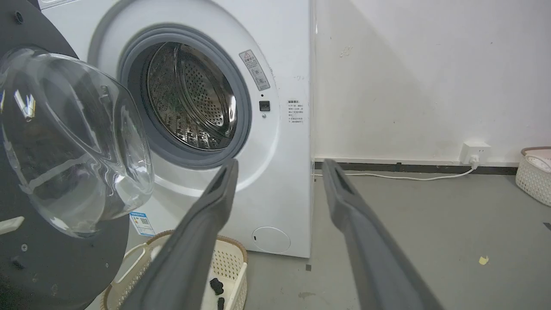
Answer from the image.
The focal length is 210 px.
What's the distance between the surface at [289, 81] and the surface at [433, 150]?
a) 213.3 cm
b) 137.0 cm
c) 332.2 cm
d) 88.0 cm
d)

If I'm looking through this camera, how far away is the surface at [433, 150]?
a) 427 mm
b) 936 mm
b)

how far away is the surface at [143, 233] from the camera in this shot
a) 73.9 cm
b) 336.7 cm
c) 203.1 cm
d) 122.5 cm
a)

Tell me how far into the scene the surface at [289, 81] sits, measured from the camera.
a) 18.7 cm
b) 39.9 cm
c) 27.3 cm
b)

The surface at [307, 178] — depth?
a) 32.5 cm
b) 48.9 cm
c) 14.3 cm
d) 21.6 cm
b)

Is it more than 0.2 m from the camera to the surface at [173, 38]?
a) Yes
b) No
a)

